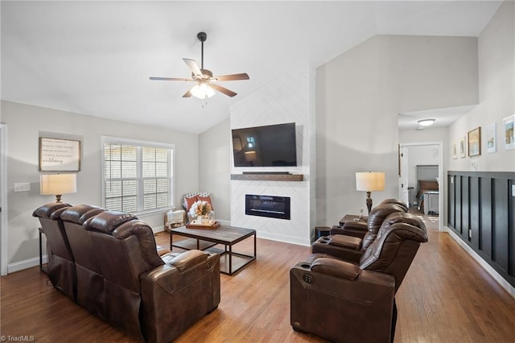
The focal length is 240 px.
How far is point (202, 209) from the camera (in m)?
3.896
